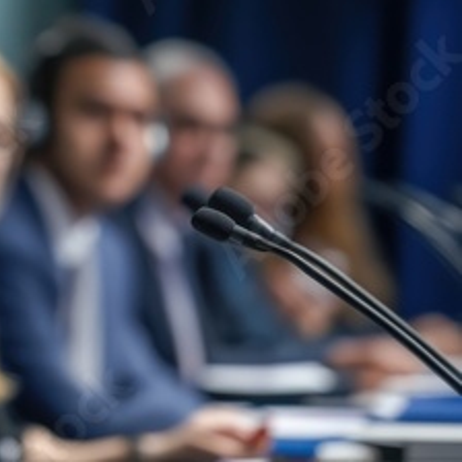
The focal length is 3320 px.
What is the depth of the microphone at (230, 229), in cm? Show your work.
Edges: (196, 211), (268, 251)
Actual size parallel to the image plane ≈ 8.2 cm
Size in the image = √((268 − 196)² + (251 − 211)²) = 82 px
Distance = focal length × actual size ÷ size in the image = 3320 × 8.2 ÷ 82 = 332.0 cm
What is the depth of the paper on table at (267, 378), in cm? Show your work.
Edges: (196, 380), (337, 377)
Actual size parallel to the image plane ≈ 33.3 cm
Size in the image = √((337 − 196)² + (380 − 377)²) = 141 px
Distance = focal length × actual size ÷ size in the image = 3320 × 33.3 ÷ 141 = 784.1 cm
